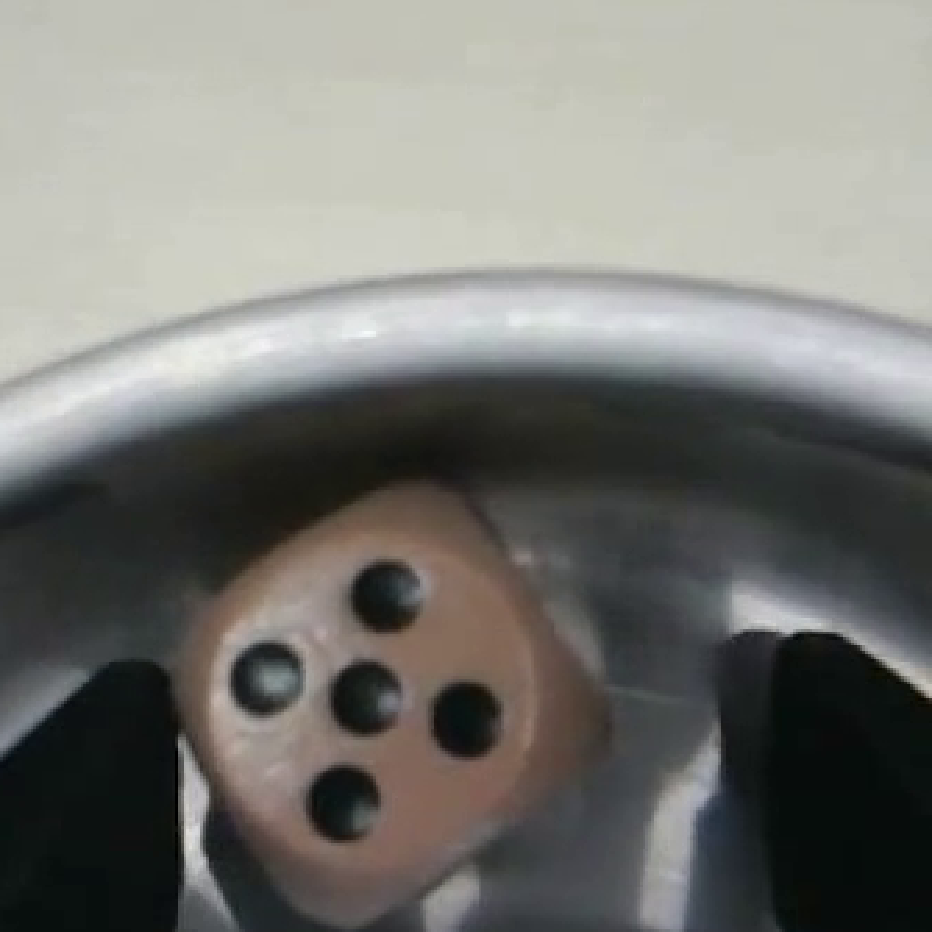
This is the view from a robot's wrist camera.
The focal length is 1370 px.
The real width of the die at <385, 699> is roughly 3 cm.
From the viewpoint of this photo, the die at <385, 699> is 11 cm away.
